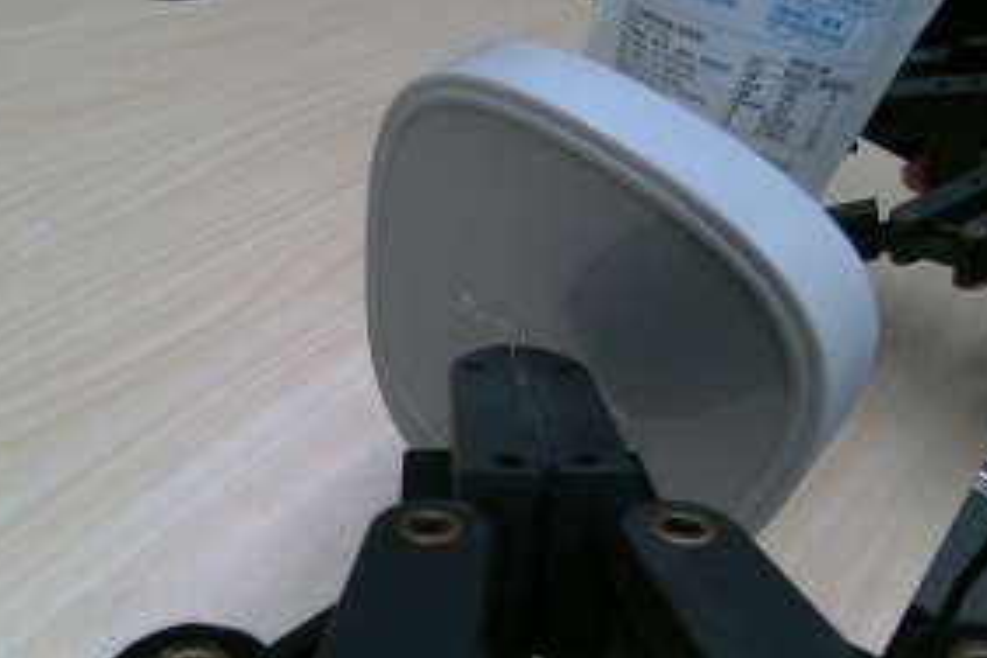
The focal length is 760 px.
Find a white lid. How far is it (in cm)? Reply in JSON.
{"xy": [593, 232], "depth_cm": 8.6}
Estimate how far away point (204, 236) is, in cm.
32.8
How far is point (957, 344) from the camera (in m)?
0.365
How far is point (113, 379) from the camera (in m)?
0.273
